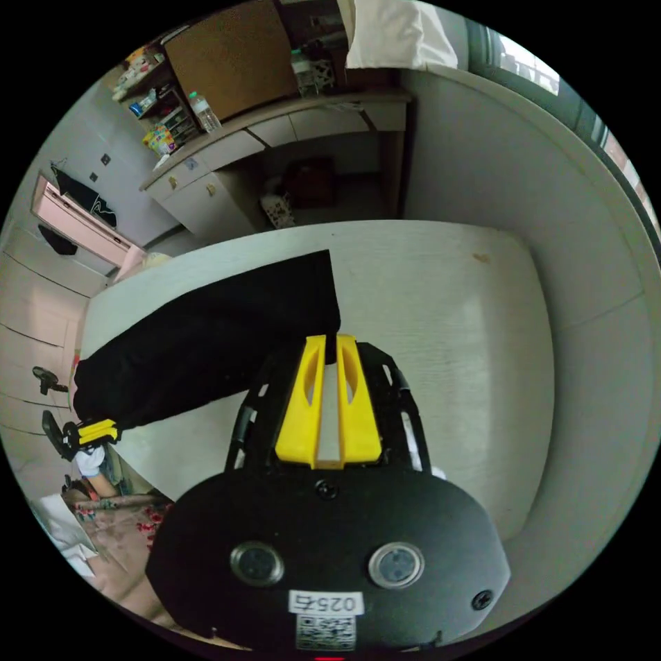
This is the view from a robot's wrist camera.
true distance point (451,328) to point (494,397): 93mm
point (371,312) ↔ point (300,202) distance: 1370mm
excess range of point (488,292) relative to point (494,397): 30mm
